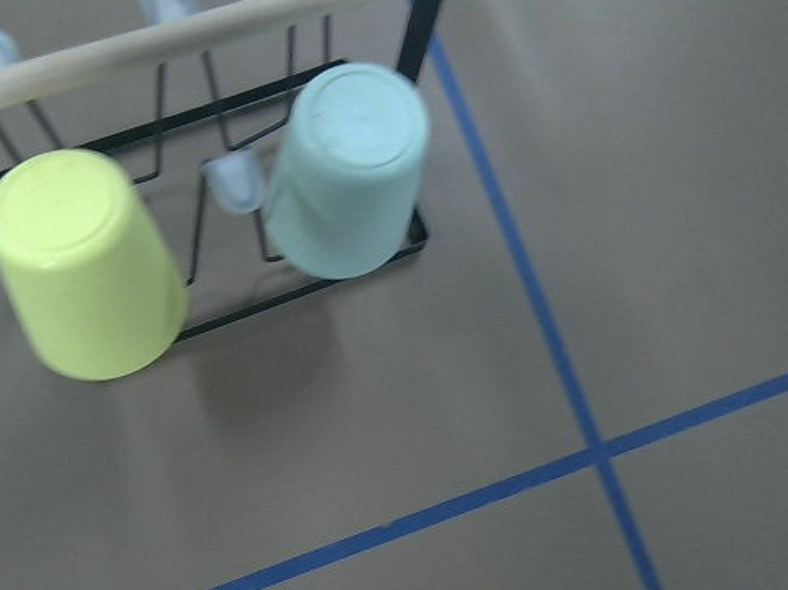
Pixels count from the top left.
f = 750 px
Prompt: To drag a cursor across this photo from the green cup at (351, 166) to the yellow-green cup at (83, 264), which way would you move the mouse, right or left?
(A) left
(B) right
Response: A

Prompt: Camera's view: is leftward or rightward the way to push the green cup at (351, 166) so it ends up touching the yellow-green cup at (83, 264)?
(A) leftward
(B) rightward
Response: A

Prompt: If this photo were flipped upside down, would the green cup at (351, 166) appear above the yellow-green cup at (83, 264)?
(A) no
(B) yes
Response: A

